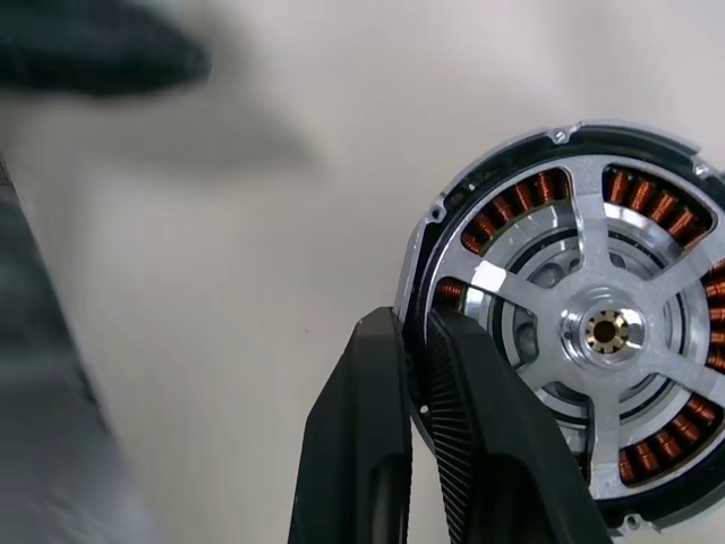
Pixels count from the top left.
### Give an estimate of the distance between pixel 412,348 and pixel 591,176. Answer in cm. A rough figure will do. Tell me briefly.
The actual distance between pixel 412,348 and pixel 591,176 is close to 5cm.

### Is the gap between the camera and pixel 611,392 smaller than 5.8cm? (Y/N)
N

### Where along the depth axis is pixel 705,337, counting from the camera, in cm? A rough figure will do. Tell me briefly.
From where the picture was taken, pixel 705,337 is about 9cm away.

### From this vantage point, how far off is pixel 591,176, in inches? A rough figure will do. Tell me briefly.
The camera sees pixel 591,176 at a depth of 4in.

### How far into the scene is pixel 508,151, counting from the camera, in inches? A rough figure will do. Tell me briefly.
Pixel 508,151 has a depth from the camera of 4in.

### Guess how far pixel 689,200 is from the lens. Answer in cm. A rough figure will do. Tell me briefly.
The camera is separated from pixel 689,200 by 9cm.

